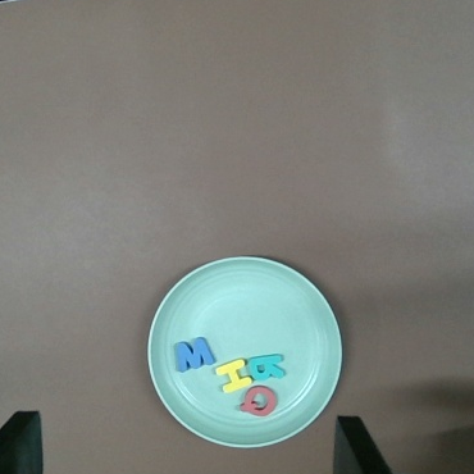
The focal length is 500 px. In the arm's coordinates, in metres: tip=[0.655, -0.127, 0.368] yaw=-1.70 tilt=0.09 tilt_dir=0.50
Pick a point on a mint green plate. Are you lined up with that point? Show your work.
Mint green plate: pixel (251, 305)
Going straight down, the gripper lands at: (231, 306)
Error right in the image ≈ 0.022 m
Error up in the image ≈ 0.001 m
Image right, in the arm's axes = (cos(yaw), sin(yaw)) = (cos(-1.70), sin(-1.70)) = (-0.129, -0.992)
Image up, in the arm's axes = (-sin(yaw), cos(yaw)) = (0.992, -0.129)
Move = error right × image right + error up × image up = 0.022 × (-0.129, -0.992) + 0.001 × (0.992, -0.129) = (-0.002, -0.022) m
Target = tip + move = (0.655, -0.127) + (-0.002, -0.022) = (0.653, -0.149) m
Distance to move = √((-0.002)² + (-0.022)²) = 0.022 m
Lined up (within 0.02 m)? 0.022 ≥ 0.02, so no
